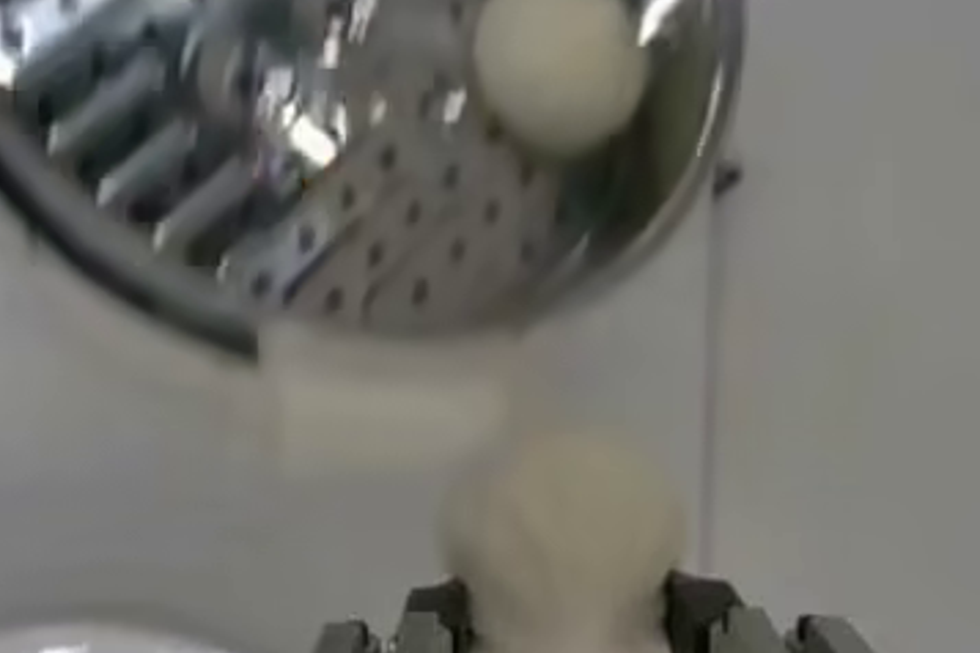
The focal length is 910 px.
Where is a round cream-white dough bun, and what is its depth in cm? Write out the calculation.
Pixel: (561, 61)
Edges: (478, 87), (635, 30)
Apparent size = √((635 − 478)² + (87 − 30)²) = 167 px
Physical size ≈ 6.8 cm
Depth = focal length × physical size ÷ apparent size = 910 × 6.8 ÷ 167 = 37.1 cm
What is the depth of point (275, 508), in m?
0.47
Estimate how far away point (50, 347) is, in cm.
43.1
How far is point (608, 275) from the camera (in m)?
0.34
